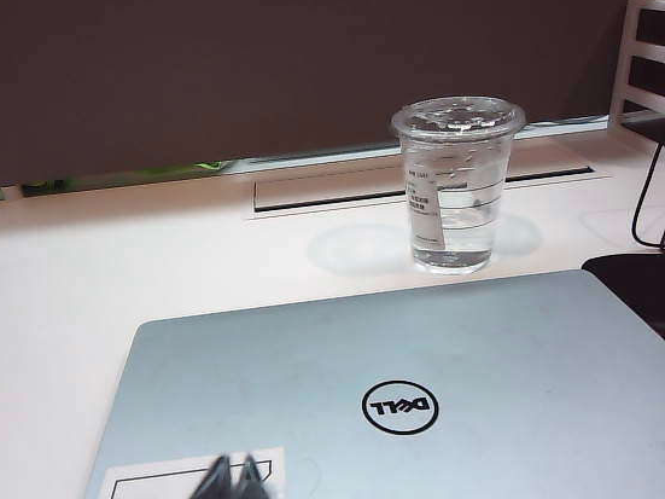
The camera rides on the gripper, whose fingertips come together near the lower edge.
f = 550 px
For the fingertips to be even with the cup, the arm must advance 309 mm.
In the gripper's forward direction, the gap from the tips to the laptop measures 182 mm.
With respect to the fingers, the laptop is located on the right.
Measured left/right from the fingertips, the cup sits 128 mm to the right.
